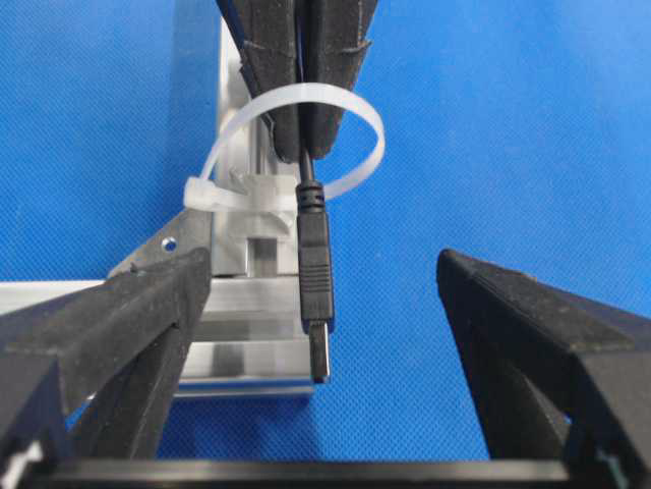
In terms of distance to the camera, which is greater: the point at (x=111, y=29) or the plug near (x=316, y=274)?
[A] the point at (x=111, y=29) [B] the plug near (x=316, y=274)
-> A
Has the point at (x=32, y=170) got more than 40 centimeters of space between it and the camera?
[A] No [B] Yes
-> A
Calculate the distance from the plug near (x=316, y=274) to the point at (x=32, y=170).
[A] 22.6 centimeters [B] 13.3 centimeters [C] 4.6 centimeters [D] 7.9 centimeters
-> B
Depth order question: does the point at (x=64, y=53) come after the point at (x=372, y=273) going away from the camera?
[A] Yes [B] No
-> A
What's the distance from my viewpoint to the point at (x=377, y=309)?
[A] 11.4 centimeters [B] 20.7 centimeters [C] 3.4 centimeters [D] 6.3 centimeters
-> B
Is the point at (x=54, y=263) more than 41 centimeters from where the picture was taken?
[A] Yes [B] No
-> B
